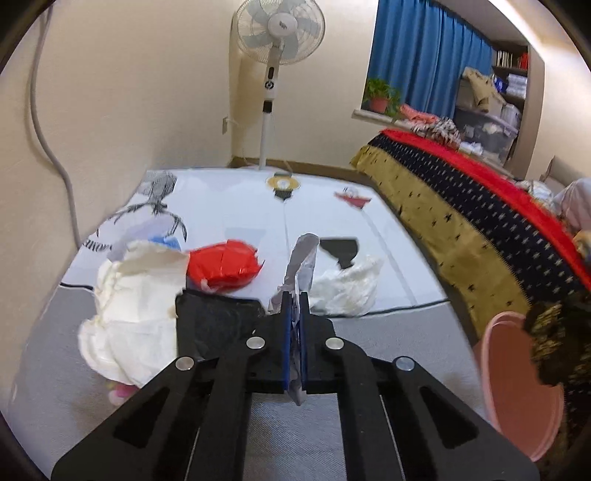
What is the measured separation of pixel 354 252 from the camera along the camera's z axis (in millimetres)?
283

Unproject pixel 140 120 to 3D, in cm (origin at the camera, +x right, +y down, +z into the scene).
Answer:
(-29.6, -23.0, 31.2)

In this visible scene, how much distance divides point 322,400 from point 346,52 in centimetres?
156.0

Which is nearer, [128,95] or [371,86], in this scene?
[128,95]

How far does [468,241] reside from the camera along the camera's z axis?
1.305 ft

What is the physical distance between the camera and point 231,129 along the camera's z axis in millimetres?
1193

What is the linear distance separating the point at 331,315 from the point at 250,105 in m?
1.35

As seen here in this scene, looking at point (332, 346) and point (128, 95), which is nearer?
point (332, 346)

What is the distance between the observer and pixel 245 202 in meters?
0.35

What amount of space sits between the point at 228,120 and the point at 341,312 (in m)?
1.18

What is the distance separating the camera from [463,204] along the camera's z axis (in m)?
0.43

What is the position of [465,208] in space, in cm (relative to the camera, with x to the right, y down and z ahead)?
(39.8, -7.7, 42.2)

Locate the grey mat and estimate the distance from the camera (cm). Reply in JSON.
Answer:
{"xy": [388, 355], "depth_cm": 17.1}

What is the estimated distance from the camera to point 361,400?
51 mm

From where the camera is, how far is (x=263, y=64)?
1.04m

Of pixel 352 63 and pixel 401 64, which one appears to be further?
pixel 401 64

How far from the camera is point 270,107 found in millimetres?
1028

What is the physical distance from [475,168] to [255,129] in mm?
1215
